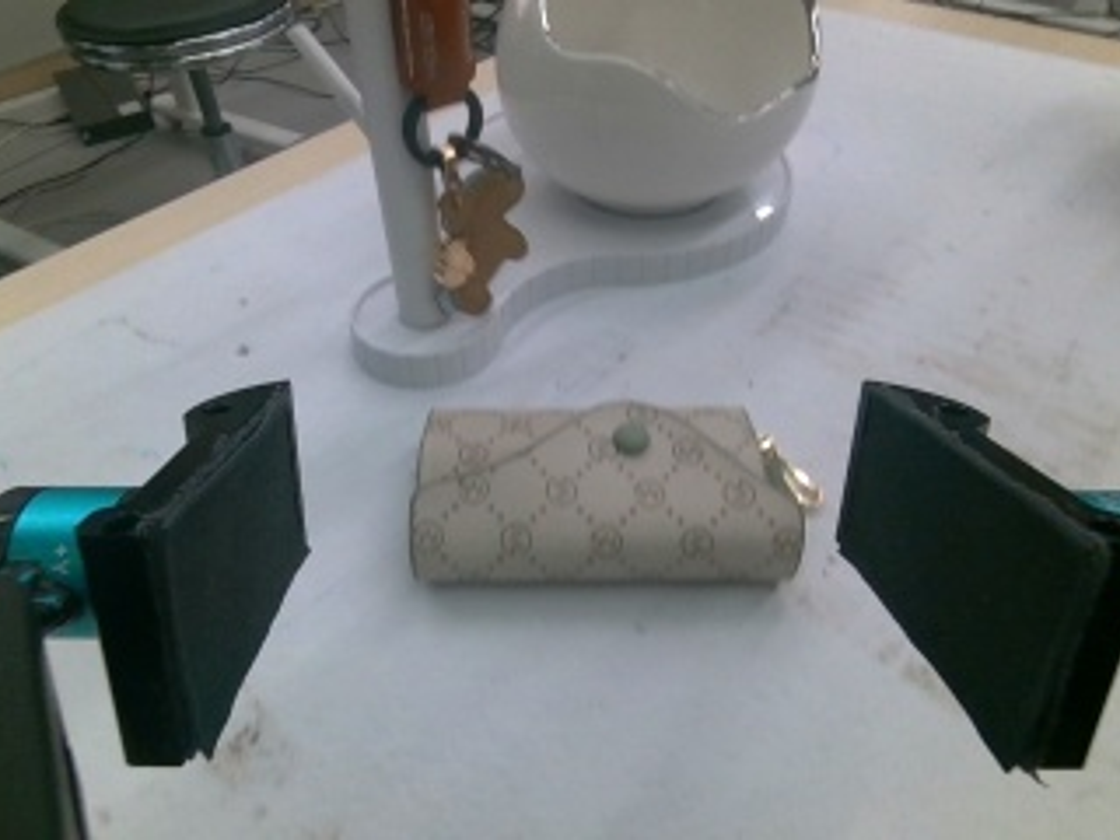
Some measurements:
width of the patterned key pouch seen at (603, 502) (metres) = 0.052
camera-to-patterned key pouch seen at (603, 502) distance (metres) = 0.213
